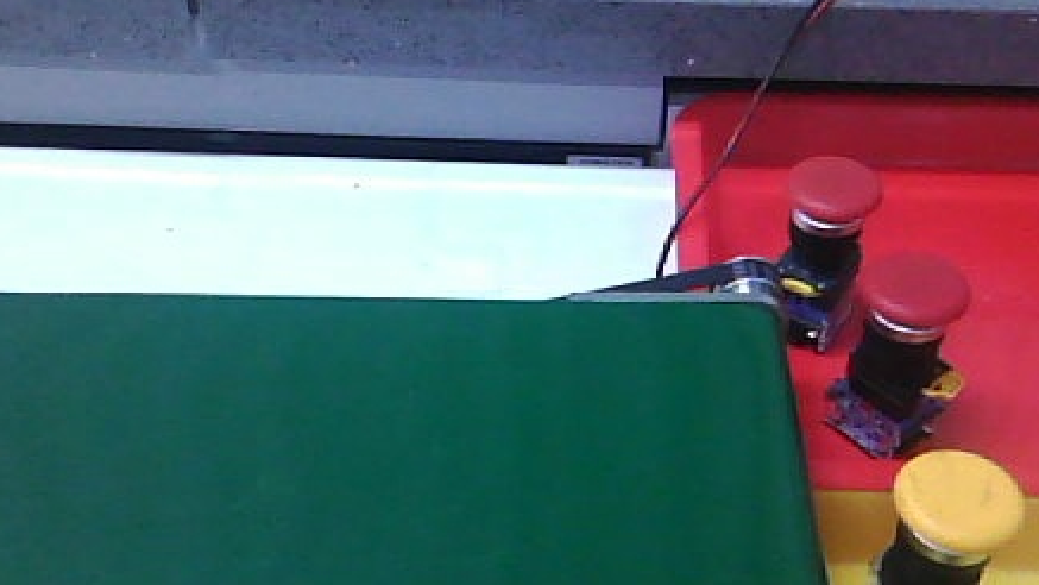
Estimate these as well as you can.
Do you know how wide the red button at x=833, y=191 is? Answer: Approximately 3.4 centimeters
